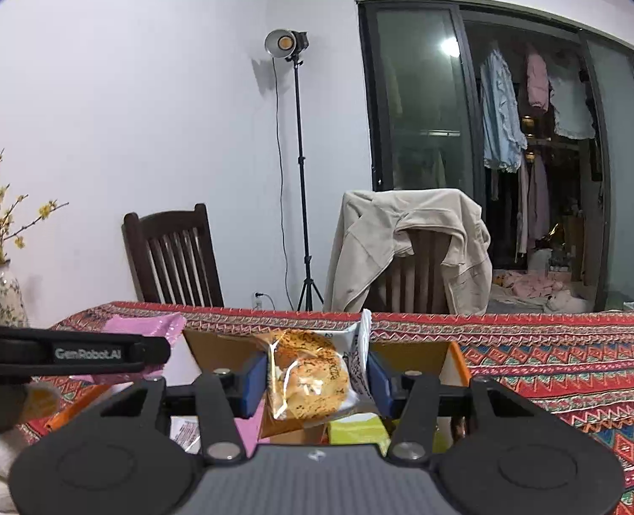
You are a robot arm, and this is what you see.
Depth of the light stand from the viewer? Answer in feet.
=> Depth: 5.8 feet.
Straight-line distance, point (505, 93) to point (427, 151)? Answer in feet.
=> They're about 3.3 feet apart.
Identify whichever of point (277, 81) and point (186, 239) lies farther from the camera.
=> Point (277, 81) is more distant.
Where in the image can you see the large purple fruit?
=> There isn't a large purple fruit in this view.
